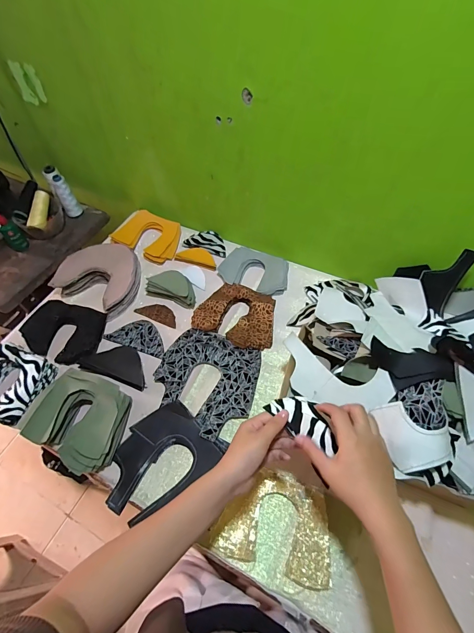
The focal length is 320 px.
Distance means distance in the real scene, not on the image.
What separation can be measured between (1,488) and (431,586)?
1.456m

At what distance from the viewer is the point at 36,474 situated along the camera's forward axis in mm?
1177

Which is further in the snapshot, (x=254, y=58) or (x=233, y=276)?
(x=233, y=276)

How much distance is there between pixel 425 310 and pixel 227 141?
1.607 feet

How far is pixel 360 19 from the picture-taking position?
438 millimetres

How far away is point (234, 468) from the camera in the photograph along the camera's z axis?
378 millimetres

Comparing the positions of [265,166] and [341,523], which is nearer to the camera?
[341,523]

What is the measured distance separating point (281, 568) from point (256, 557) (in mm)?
37

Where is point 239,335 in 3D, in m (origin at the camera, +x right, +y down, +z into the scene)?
(0.004, 0.041, 0.665)

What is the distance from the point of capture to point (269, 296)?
28.06 inches

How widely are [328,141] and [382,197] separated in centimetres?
13.4

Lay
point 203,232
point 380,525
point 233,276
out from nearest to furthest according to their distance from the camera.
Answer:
1. point 380,525
2. point 233,276
3. point 203,232

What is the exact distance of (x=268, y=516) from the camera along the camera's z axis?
0.490m

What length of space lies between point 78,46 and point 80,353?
58.8 centimetres

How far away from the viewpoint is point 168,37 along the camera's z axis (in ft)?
1.837

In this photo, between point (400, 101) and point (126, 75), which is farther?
point (126, 75)

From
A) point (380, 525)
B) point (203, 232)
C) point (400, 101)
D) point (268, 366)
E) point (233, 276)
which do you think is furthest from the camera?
point (203, 232)

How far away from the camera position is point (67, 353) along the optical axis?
65.8 centimetres

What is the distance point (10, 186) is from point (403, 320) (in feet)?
3.452

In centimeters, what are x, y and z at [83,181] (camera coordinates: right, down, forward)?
(-44.6, -39.0, 95.6)

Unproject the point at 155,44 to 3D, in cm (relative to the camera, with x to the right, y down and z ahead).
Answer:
(-14.2, -46.7, 57.9)

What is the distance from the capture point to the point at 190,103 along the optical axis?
62.2 cm

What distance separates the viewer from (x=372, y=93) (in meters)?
0.484
